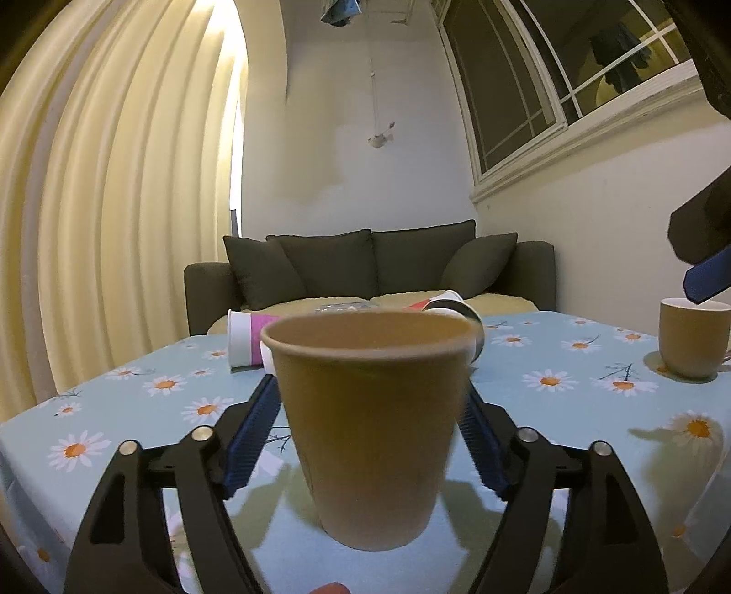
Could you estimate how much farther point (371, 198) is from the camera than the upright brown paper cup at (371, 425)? 1.418 meters.
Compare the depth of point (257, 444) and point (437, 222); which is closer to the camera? Point (257, 444).
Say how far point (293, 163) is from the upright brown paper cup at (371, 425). 1.694 meters.
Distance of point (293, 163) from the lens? 1.460 meters.
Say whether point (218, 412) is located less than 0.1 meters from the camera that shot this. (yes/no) No.
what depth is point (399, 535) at 0.079 meters.
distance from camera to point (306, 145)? 1.445 meters.
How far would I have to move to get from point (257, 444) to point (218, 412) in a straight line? 0.151 meters.
